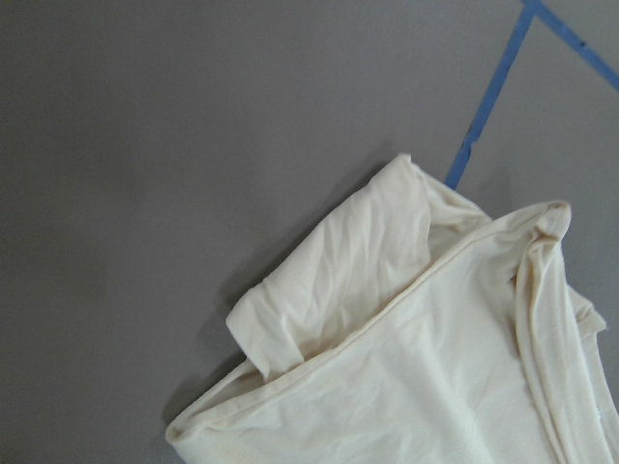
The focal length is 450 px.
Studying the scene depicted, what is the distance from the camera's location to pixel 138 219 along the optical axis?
212 millimetres

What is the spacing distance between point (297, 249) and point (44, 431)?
146 millimetres

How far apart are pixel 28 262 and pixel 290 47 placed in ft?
0.525

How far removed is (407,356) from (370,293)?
4.4 cm

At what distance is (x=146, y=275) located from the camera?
217mm

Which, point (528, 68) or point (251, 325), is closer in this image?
point (251, 325)

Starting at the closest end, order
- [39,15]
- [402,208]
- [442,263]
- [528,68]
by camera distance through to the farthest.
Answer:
[39,15], [402,208], [442,263], [528,68]

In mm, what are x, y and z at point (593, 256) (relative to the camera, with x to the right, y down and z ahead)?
(211, 16, 335)

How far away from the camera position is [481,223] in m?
0.278

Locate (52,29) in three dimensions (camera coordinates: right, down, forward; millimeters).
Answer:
(-109, -87, 190)

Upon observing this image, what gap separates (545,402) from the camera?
334 mm

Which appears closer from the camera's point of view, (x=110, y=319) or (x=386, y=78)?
(x=110, y=319)

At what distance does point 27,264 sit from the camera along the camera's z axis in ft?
0.646

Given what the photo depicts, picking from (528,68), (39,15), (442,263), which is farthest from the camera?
(528,68)

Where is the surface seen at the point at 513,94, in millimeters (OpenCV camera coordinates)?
(130, -90, 287)

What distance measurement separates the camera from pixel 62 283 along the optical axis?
20.3 cm

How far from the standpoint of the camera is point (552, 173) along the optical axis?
30.9 cm

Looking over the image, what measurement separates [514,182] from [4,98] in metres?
0.286

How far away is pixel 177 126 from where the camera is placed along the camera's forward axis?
21.3cm

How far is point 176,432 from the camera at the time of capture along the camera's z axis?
225mm

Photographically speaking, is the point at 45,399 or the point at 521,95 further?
the point at 521,95

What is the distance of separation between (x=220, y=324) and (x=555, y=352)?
9.15 inches

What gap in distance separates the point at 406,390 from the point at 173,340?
0.137 m
